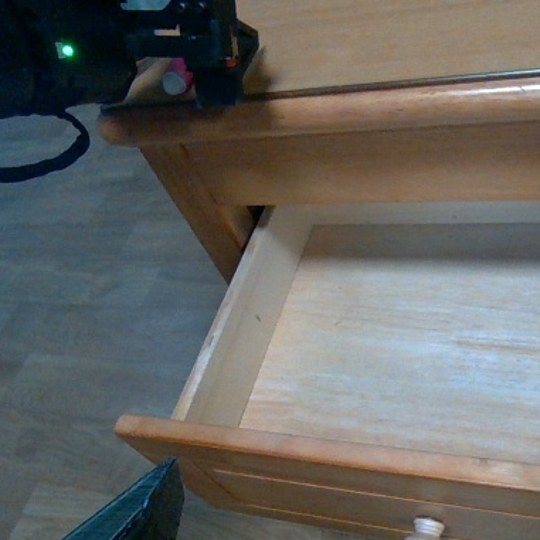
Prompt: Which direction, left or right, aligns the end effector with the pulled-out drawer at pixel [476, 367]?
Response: Should be right.

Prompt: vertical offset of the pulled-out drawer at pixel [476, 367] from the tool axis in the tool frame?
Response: The gripper should go 15.5cm down.

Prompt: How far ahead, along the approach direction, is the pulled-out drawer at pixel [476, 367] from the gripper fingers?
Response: 28.2cm along the approach axis.

